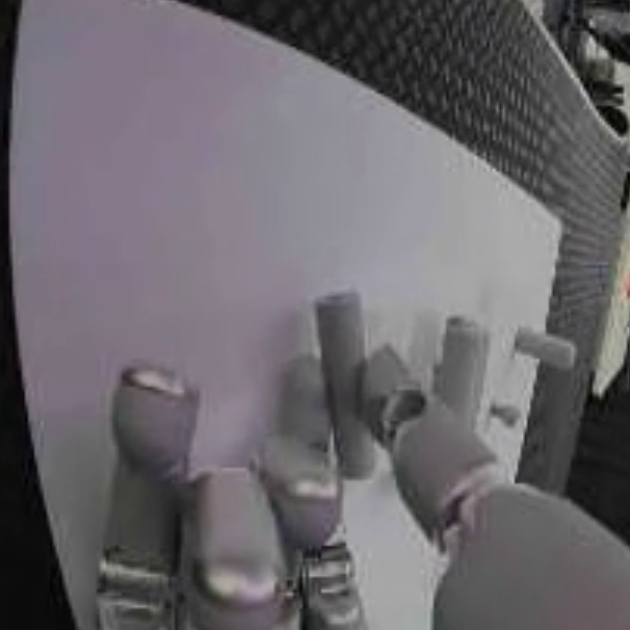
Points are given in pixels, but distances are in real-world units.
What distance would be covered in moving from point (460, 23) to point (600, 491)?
5.341 feet

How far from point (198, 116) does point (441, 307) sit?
0.455 ft

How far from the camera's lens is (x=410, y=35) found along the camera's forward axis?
0.17 m

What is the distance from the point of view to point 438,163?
7.43 inches

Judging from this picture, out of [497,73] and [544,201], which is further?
[544,201]

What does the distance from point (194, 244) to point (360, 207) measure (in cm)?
6.6

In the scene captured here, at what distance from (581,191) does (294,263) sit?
1.279 feet

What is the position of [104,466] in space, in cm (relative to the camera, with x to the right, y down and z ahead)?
(-5.6, 2.8, 9.9)

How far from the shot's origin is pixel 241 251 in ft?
0.40

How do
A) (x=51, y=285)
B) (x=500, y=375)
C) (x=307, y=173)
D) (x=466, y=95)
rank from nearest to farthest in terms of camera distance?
(x=51, y=285), (x=307, y=173), (x=466, y=95), (x=500, y=375)

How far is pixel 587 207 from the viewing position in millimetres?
422

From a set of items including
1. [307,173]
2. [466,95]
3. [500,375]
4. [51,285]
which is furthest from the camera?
[500,375]

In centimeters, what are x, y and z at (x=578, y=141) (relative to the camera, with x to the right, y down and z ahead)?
(24.7, -15.4, 35.8)

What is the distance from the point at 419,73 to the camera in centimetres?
17.2

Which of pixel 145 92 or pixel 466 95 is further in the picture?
pixel 466 95

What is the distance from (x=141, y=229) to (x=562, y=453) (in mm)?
629

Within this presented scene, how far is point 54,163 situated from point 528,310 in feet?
1.03

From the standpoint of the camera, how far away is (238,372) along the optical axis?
0.13m

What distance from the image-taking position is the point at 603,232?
1.651 ft

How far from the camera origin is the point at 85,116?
0.09 metres

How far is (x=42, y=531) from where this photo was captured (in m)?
0.09

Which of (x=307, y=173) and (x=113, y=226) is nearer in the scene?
(x=113, y=226)

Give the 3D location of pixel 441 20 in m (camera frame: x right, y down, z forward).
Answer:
(0.052, -0.112, 0.178)
